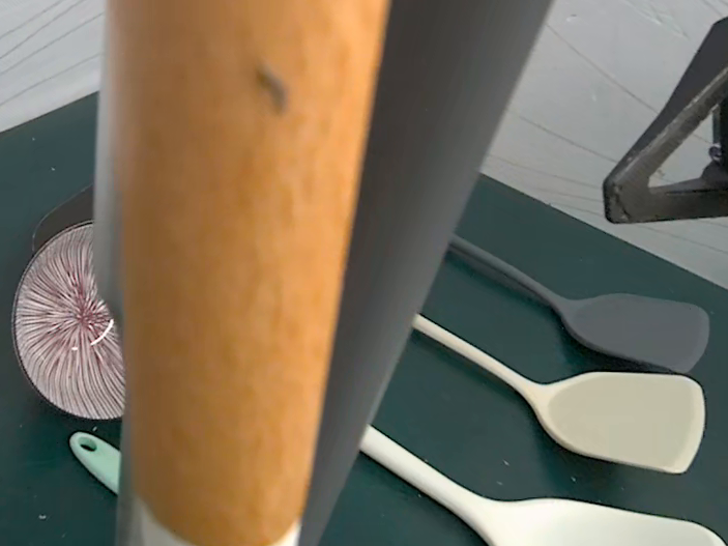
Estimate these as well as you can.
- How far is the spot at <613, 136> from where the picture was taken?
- About 766 millimeters.
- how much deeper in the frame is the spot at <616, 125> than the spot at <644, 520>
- About 315 millimeters.
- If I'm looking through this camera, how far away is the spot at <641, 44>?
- About 717 millimeters.
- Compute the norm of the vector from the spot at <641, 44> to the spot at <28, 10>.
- About 575 millimeters.
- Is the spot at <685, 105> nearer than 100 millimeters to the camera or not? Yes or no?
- No.
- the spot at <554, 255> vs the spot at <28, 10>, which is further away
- The spot at <554, 255>.
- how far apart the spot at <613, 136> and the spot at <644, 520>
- About 422 millimeters.
